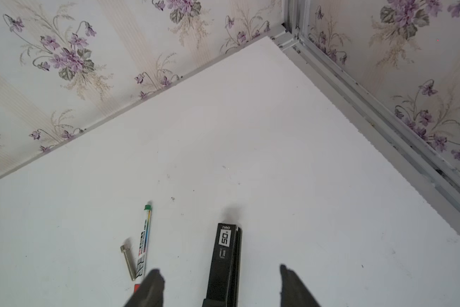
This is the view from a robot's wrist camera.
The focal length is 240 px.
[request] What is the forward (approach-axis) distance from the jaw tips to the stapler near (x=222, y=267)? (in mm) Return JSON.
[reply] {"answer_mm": 125}
